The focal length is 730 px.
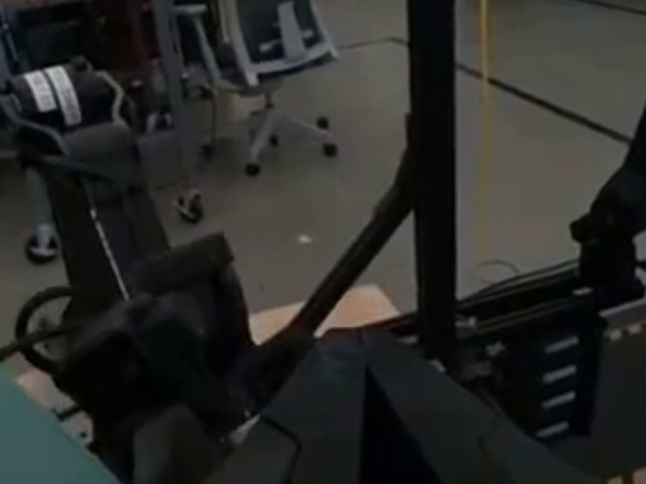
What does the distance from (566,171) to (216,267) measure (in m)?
2.886

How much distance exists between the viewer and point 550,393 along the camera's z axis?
0.925 metres

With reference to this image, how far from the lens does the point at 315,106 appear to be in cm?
402.6

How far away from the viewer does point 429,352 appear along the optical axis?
85.1cm

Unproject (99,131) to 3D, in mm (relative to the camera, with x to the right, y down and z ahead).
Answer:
(-161, -80, 518)

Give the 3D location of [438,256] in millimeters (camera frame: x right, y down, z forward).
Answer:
(123, 15, 783)

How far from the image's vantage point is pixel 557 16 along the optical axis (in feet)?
17.494

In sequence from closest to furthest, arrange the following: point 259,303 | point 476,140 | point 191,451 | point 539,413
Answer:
point 191,451, point 539,413, point 259,303, point 476,140

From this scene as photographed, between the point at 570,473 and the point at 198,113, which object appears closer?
the point at 570,473

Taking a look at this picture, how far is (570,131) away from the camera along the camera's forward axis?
3473 millimetres

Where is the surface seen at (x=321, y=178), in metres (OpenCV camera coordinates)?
(-0.008, -0.280, 3.178)

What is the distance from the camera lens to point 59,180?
51.8cm

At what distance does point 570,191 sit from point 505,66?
177.5 centimetres

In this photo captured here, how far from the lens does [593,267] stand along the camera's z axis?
917 millimetres

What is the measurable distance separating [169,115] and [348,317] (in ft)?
8.082

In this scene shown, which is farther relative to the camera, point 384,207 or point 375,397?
point 384,207

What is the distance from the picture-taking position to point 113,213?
1.624ft

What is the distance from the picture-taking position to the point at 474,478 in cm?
6.4

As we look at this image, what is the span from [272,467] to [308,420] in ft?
0.035

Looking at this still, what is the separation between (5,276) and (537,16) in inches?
167.39

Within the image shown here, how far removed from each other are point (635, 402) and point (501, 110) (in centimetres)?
221.7

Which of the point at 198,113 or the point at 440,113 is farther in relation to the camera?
the point at 198,113

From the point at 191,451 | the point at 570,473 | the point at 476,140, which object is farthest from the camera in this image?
the point at 476,140
